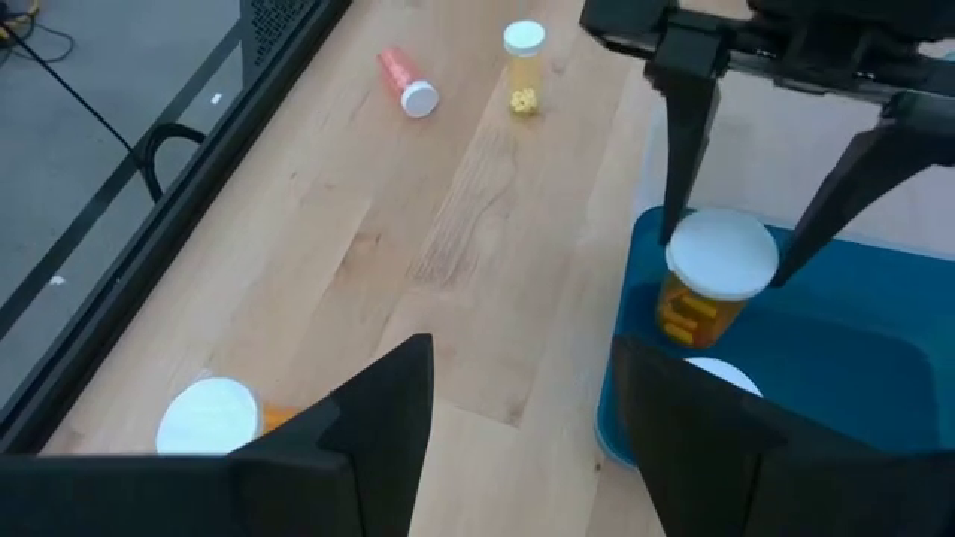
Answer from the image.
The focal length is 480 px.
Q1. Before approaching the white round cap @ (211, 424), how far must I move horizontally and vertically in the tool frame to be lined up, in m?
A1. Move 0.128 meters to the left and 0.077 meters down.

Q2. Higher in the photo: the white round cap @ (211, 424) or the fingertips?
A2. In the photo, the fingertips appear higher than the white round cap @ (211, 424).

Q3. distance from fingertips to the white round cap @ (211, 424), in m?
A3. 0.167 meters from the fingertips.

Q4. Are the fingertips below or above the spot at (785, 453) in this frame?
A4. The fingertips appear above the spot at (785, 453) in the frame.

